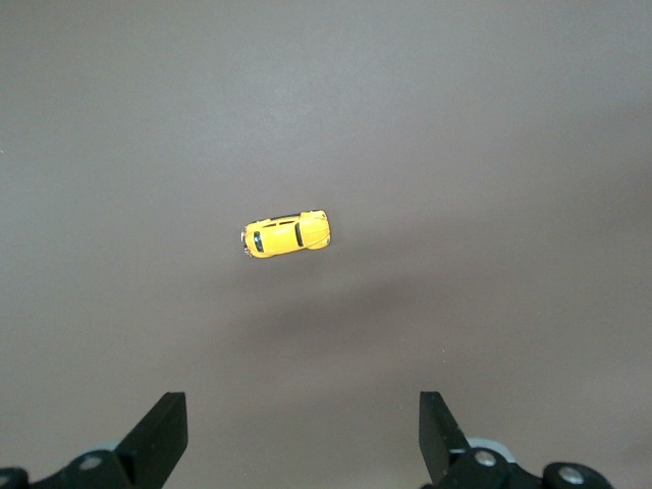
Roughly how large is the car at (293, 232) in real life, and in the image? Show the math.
Physical span ≈ 10.8 cm
Edges: (243, 241), (329, 227)
Apparent span = √((329 - 243)² + (241 - 227)²) = 87 px
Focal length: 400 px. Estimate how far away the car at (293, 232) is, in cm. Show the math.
Distance = focal length × physical span / apparent span = 400 × 10.8 / 87 = 49.7 cm
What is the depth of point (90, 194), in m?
0.48
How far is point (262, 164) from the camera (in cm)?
48.7
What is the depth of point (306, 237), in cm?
47.7
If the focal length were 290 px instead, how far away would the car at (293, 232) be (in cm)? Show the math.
Distance = focal length × physical span / apparent span = 290 × 10.8 / 87 = 36.0 cm
